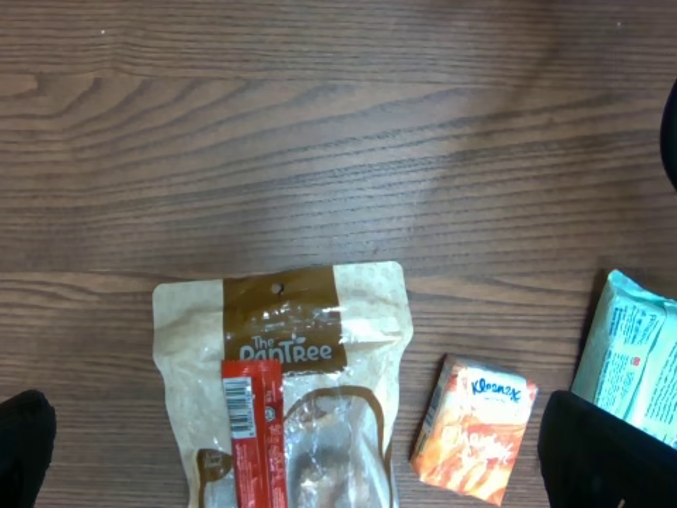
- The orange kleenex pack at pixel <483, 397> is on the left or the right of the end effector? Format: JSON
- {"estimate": "right"}
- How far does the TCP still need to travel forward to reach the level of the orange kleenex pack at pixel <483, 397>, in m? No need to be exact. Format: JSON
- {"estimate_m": 0.13}
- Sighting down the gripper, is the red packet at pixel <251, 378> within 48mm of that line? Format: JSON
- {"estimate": false}
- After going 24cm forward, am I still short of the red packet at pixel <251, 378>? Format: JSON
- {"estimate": false}
